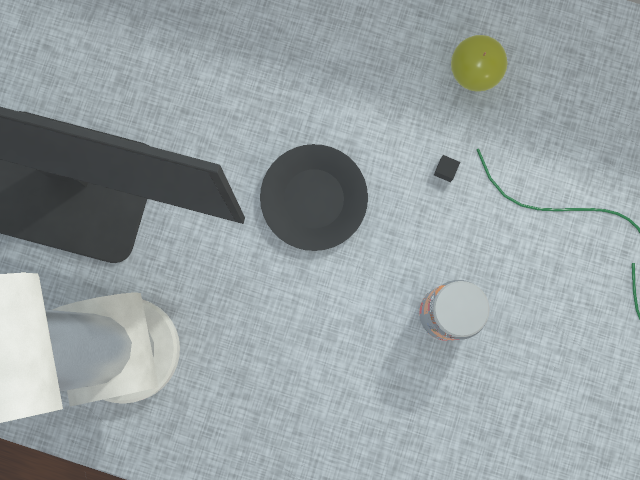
How broad is the jar at 454,311 in m? Number only. 0.07
Verify: width of the plate at 314,197 > 0.3 m? Answer yes or no. no
I'm wondering how far the monitor at 88,206 is from the plate at 314,197. Answer in m. Number only. 0.31
